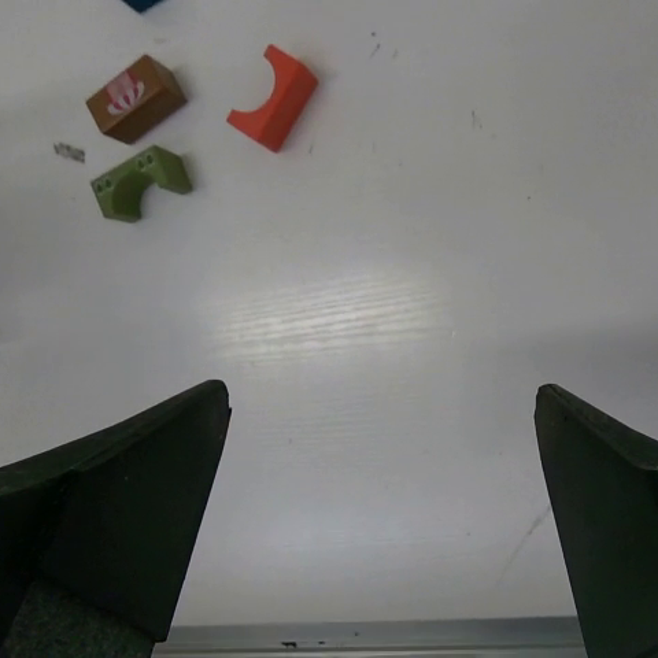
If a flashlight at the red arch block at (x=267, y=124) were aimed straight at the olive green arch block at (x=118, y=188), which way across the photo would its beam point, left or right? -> left
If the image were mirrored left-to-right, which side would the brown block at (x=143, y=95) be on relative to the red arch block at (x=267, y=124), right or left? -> right
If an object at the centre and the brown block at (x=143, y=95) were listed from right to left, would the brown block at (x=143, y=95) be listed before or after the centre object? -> after
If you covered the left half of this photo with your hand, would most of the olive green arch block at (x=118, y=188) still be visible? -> no
